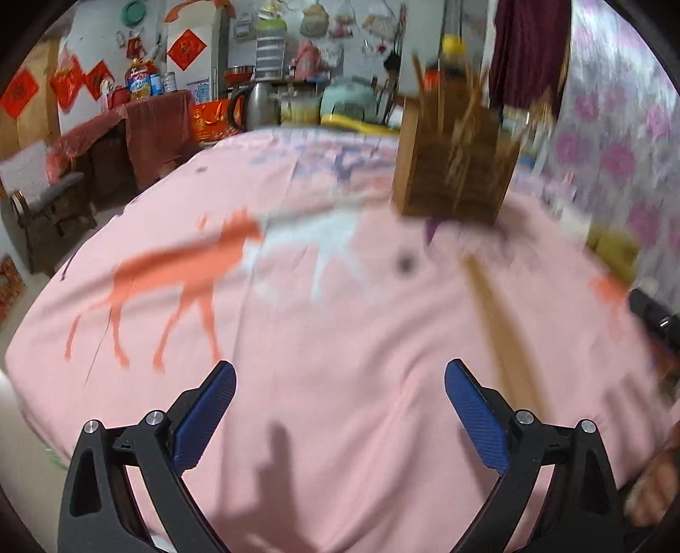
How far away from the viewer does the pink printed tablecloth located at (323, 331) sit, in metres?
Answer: around 0.182 m
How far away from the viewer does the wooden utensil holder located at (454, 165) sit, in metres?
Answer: around 0.261 m
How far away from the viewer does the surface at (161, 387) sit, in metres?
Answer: around 0.133 m
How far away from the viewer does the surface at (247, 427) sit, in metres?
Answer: around 0.126 m
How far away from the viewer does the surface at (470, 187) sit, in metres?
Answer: around 0.280 m
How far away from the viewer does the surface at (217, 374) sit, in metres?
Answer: around 0.094 m
